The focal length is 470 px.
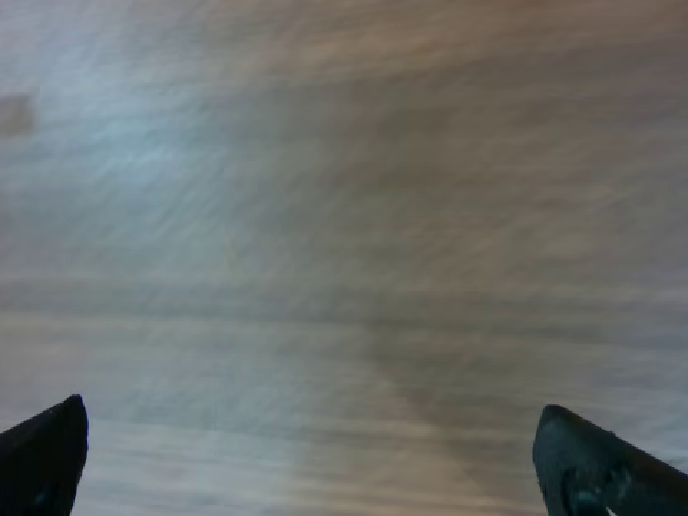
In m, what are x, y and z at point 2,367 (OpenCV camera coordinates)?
(-0.156, 0.050, 0.199)

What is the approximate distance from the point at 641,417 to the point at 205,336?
0.484 feet

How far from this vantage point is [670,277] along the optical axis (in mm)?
140

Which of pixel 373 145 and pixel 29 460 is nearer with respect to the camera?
pixel 29 460

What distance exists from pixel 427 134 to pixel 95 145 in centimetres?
12.5

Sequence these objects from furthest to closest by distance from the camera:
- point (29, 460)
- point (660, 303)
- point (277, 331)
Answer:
point (277, 331) > point (660, 303) > point (29, 460)

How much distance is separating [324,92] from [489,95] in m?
0.051

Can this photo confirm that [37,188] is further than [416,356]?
Yes

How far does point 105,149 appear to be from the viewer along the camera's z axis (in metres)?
0.172

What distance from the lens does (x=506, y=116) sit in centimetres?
14.3

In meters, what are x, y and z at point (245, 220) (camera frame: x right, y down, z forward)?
(-0.035, -0.014, 0.164)

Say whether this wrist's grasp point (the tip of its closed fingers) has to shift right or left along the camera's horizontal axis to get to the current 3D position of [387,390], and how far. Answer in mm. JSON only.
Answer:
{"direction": "right", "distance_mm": 22}

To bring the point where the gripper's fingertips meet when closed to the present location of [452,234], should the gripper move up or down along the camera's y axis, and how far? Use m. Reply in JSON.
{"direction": "up", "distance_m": 0.042}

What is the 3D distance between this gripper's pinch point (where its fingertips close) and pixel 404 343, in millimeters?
71

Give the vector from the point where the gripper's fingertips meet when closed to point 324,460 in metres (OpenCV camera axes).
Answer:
(0.000, 0.041, 0.077)

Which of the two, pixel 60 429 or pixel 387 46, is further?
pixel 387 46

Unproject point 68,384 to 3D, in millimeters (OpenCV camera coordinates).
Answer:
(-120, 55, 192)

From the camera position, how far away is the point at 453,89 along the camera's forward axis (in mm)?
144

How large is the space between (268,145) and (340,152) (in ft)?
0.083

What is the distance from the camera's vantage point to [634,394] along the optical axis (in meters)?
0.147

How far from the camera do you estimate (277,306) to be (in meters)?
0.167

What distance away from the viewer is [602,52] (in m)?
0.135

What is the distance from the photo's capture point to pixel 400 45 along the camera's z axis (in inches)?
5.72

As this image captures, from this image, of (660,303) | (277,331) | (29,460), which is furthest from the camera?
(277,331)

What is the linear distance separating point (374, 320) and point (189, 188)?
82mm

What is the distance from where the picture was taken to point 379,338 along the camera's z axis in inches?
6.34
